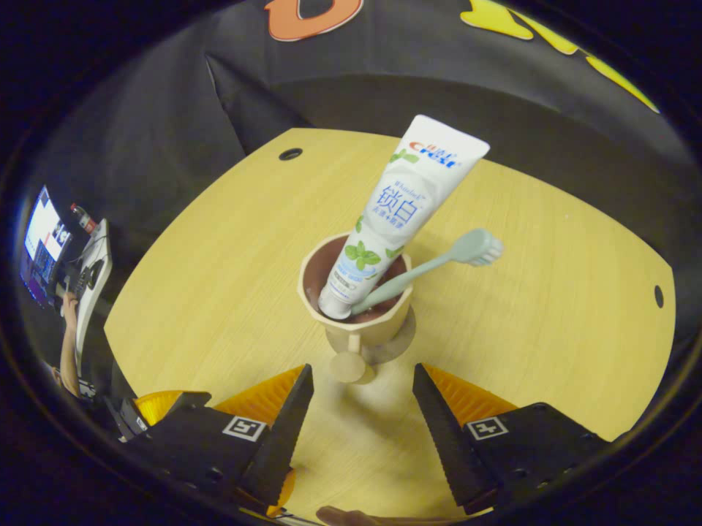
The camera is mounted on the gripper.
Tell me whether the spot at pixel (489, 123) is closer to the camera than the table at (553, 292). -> nope
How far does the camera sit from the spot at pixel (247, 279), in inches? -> 12.3 inches, roughly.
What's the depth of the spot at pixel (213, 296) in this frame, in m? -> Approximately 0.305 meters.
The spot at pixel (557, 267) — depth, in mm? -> About 238 millimeters from the camera.
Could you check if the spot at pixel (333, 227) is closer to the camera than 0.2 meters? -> nope
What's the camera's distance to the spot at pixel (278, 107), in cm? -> Its depth is about 53.0 centimeters.
